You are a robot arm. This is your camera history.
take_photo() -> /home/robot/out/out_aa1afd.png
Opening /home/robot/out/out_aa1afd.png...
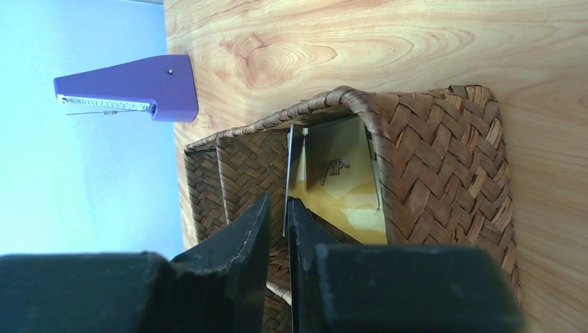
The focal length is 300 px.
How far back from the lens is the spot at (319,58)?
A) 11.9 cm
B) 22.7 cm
B) 22.7 cm

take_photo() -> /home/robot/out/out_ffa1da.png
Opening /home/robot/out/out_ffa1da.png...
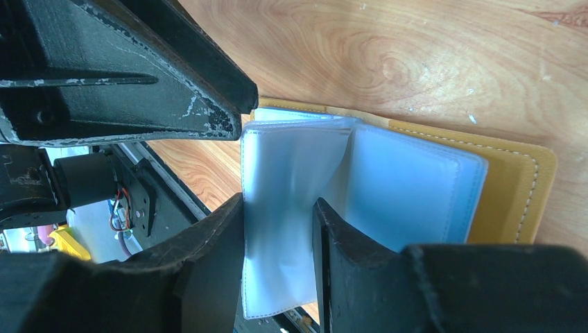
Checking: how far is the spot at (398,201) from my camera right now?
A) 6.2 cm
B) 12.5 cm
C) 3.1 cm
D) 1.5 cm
B) 12.5 cm

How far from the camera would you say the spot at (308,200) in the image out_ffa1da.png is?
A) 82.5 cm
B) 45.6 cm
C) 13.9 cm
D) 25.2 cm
C) 13.9 cm

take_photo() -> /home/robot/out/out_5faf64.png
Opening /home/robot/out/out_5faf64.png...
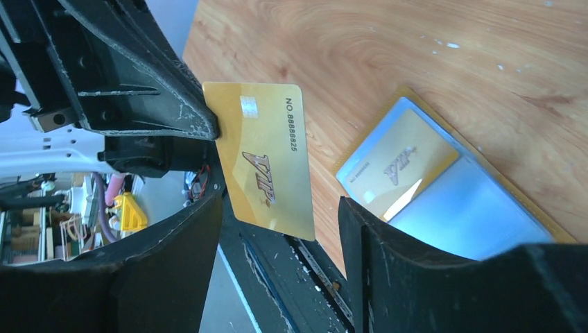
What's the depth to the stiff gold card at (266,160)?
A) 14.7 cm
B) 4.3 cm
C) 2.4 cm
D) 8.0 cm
A) 14.7 cm

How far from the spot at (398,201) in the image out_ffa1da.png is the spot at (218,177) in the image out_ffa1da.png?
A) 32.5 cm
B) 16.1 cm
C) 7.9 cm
B) 16.1 cm

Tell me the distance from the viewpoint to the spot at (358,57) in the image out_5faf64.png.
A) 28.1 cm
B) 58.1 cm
A) 28.1 cm

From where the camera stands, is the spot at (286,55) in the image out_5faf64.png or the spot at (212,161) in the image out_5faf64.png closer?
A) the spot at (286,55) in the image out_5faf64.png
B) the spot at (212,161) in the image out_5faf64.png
A) the spot at (286,55) in the image out_5faf64.png

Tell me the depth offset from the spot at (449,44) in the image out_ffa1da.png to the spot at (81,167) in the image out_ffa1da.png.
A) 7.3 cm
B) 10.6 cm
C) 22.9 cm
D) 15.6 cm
C) 22.9 cm

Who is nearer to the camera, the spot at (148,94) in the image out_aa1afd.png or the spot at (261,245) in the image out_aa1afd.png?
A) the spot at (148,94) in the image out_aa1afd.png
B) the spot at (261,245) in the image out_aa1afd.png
B) the spot at (261,245) in the image out_aa1afd.png

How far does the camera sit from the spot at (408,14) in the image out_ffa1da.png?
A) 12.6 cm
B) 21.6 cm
A) 12.6 cm

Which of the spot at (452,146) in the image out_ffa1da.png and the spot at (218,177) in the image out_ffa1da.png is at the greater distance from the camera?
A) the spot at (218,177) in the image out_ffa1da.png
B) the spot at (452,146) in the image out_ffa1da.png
A) the spot at (218,177) in the image out_ffa1da.png

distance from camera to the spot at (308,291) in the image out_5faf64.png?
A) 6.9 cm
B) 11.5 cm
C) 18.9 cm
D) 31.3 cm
D) 31.3 cm

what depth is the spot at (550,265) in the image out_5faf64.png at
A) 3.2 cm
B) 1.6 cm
A) 3.2 cm

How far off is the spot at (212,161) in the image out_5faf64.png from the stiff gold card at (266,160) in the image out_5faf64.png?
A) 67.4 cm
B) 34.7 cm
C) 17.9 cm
B) 34.7 cm

